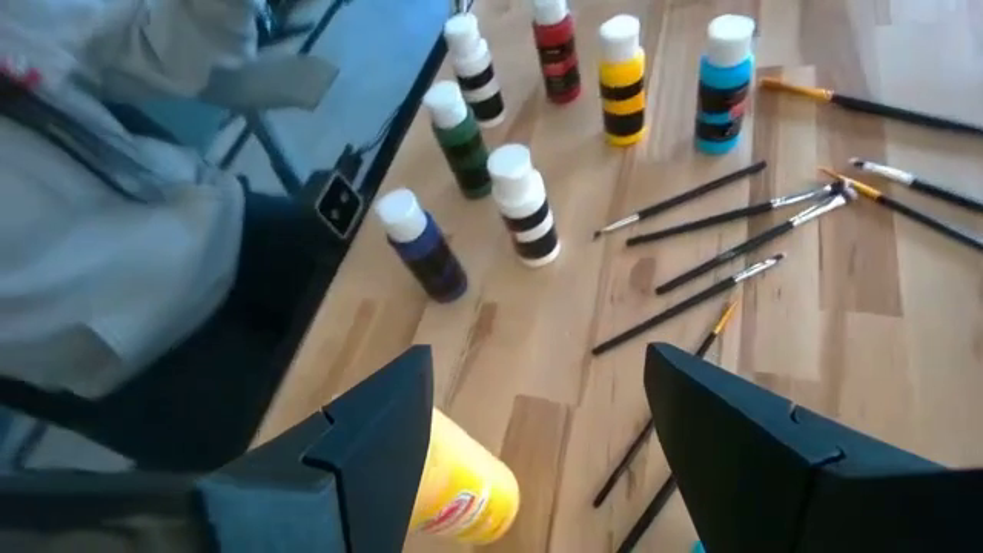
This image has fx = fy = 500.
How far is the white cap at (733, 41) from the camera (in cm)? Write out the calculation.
Actual span ~ 2.7 cm
Edges: (709, 38), (752, 44)
Span in the image = sqrt((752 - 709)**2 + (44 - 38)**2) = 43 px
Distance from the camera = focal length * actual span / span in the image = 500 * 2.7 / 43 = 31.4 cm
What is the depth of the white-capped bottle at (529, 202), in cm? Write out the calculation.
Actual span ~ 3.2 cm
Edges: (500, 214), (546, 196)
Span in the image = sqrt((546 - 500)**2 + (214 - 196)**2) = 49 px
Distance from the camera = focal length * actual span / span in the image = 500 * 3.2 / 49 = 32.7 cm
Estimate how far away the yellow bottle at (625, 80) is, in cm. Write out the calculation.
Actual span ~ 3.2 cm
Edges: (599, 80), (642, 80)
Span in the image = 642 - 599 = 43 px
Distance from the camera = focal length * actual span / span in the image = 500 * 3.2 / 43 = 37.2 cm
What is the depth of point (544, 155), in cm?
43.4
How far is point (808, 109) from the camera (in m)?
0.389
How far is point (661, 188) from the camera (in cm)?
38.6
